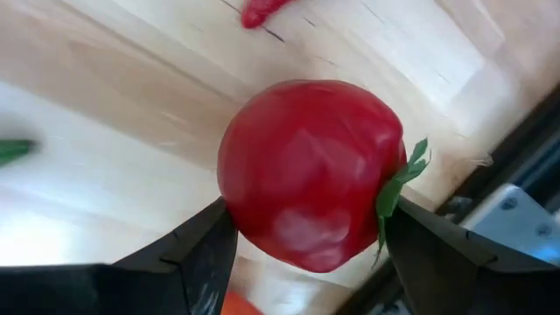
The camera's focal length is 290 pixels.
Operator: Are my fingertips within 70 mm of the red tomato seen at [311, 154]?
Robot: yes
